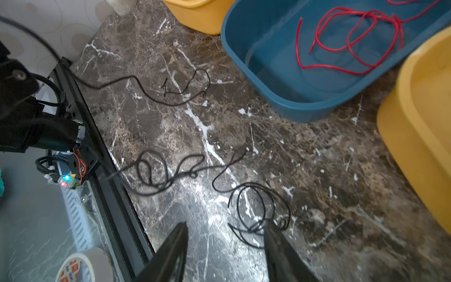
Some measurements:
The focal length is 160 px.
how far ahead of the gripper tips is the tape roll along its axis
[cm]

About 6.9cm.

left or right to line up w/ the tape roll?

Left.

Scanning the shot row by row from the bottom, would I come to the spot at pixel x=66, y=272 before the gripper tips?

Yes.

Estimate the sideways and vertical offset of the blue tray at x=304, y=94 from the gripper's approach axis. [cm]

9.9cm to the right and 4.7cm up.

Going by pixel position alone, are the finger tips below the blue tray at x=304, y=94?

Yes.

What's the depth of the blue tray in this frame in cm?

About 19.3cm.

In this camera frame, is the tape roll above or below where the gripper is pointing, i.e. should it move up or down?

Down.

